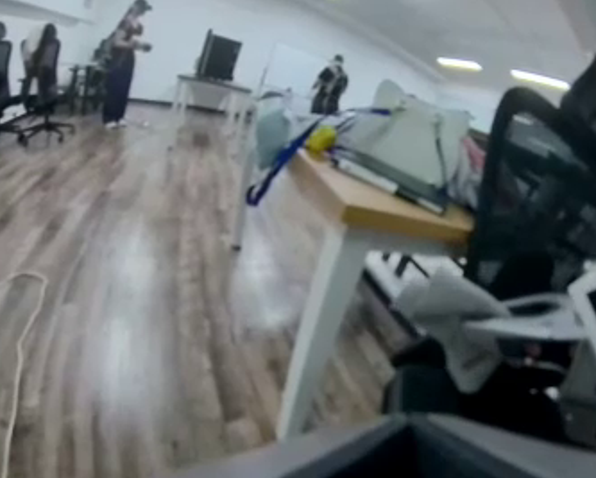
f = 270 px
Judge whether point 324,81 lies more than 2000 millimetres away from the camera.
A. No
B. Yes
B.
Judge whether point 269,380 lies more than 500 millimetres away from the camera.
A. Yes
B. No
A.
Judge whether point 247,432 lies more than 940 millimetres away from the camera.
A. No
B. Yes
A.
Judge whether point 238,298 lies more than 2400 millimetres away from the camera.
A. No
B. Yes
A.
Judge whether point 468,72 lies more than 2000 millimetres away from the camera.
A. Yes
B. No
A.
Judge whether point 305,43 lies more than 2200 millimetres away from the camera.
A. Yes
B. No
A.
